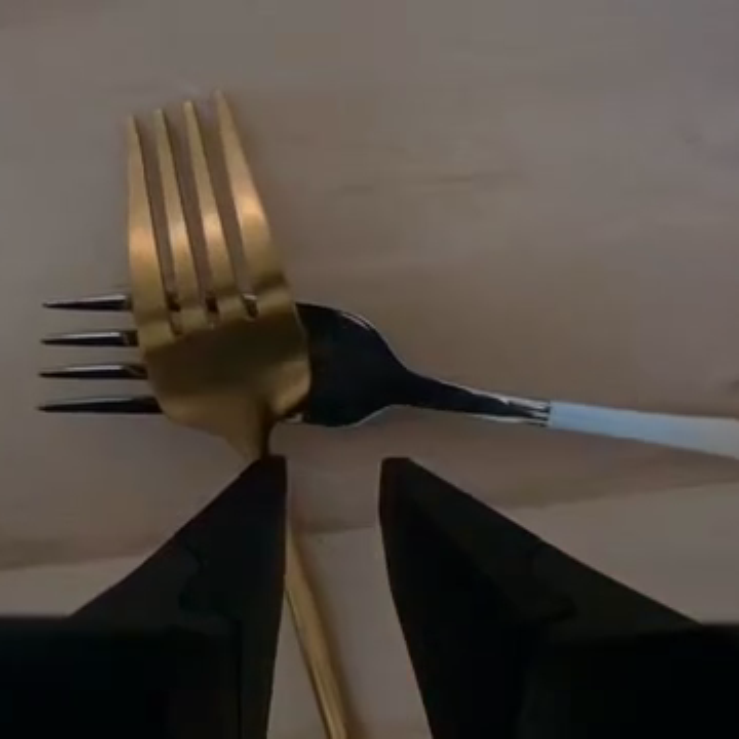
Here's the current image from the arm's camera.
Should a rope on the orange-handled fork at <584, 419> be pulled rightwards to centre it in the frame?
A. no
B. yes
A
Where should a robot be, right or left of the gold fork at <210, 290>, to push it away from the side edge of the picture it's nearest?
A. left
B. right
A
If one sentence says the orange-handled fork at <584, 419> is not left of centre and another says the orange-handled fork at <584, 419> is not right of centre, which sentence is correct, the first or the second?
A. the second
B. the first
B
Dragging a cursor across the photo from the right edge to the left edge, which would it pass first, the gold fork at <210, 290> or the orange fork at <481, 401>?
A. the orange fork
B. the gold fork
A
